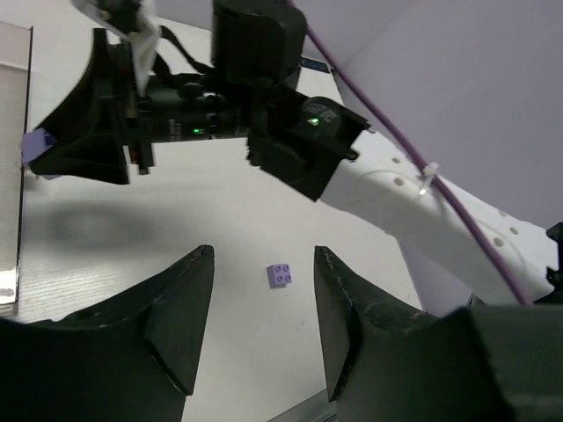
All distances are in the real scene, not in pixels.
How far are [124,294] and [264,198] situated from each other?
1.724ft

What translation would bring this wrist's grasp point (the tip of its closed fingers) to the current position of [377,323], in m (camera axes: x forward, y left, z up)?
(-0.083, -0.025, -0.004)

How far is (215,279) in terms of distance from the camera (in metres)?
0.506

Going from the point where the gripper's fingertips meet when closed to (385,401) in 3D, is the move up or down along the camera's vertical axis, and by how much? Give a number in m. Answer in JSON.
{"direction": "down", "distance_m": 0.016}

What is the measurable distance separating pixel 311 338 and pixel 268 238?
0.585 feet

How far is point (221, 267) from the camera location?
1.698 ft

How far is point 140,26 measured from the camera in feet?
0.722

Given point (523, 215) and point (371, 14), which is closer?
point (523, 215)

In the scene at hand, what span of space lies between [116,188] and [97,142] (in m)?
0.206

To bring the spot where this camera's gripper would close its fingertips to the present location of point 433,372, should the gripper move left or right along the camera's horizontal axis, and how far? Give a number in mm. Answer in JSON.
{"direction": "right", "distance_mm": 25}

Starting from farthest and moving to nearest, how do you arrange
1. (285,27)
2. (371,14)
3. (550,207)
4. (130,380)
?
(371,14) → (550,207) → (285,27) → (130,380)

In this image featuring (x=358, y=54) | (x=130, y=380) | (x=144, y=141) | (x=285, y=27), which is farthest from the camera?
(x=358, y=54)

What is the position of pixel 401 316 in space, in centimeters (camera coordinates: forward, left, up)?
(7.2, -2.7, -2.2)

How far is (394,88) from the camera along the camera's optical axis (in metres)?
0.828

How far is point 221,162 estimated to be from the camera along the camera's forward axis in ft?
1.935

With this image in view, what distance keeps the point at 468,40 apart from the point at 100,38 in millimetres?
717

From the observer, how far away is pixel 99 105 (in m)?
0.247

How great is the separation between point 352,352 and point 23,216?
0.450 meters

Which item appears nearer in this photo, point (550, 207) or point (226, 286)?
point (226, 286)

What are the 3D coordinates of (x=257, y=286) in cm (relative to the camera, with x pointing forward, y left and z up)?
(54.1, 2.7, -11.2)

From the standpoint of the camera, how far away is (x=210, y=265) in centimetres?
14.4

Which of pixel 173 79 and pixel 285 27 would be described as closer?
pixel 285 27

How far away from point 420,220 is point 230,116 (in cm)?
17.9

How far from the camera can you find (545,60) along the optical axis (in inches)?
23.71

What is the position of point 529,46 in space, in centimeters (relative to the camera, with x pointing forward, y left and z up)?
(61.8, -46.0, 30.4)

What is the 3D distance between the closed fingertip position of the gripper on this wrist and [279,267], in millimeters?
410

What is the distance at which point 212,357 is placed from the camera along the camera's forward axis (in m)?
0.462
